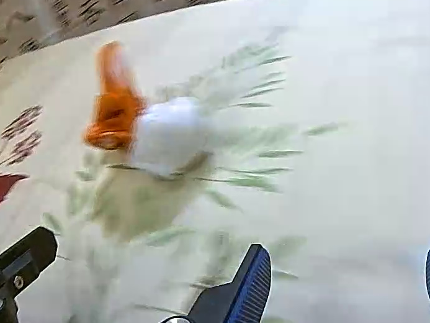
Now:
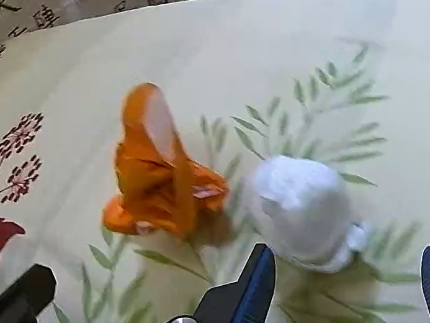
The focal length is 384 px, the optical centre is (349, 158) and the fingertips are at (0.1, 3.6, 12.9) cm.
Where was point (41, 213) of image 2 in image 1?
[41, 164]
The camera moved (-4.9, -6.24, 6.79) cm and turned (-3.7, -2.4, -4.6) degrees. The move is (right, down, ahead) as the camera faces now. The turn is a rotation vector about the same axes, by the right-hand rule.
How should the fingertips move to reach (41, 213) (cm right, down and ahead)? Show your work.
In image 1: (41, 164)
Lens distortion: too large to triangulate
Depth by eye ≈ 17.5 cm
Right of the camera ≈ -18.7 cm
Down from the camera ≈ 3.4 cm
From the fingertips = (right, down, depth) - fingertips = (-18.7, 3.4, 17.5) - (0.1, 3.6, 12.9) = (-18.8, -0.2, 4.6) cm
Is that point where the fingertips would close? no
